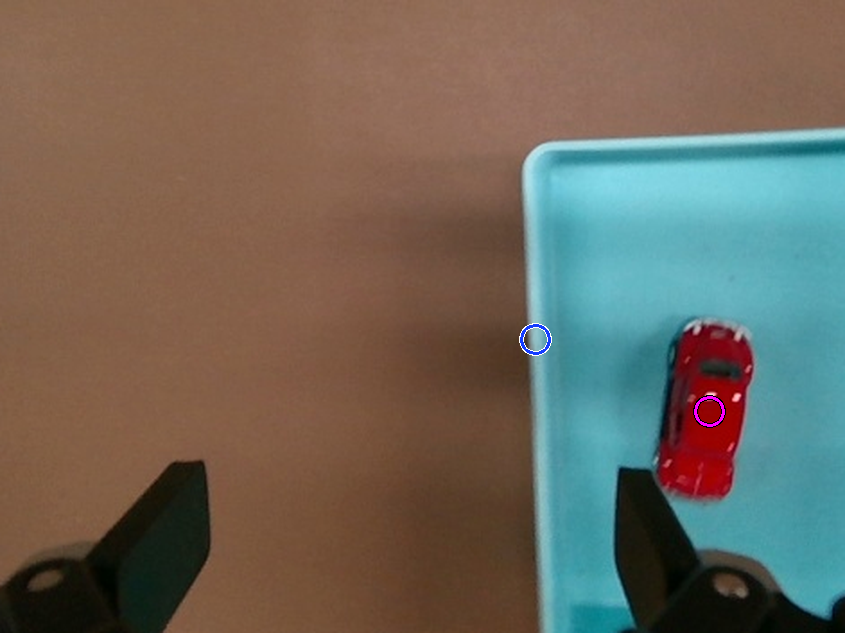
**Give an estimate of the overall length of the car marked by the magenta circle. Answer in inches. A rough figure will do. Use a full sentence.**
A ruler laid along the car marked by the magenta circle would read about 4 inches.

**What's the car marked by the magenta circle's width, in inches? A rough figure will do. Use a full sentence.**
A grasp on the car marked by the magenta circle requires a jaw opening of about 2 inches.

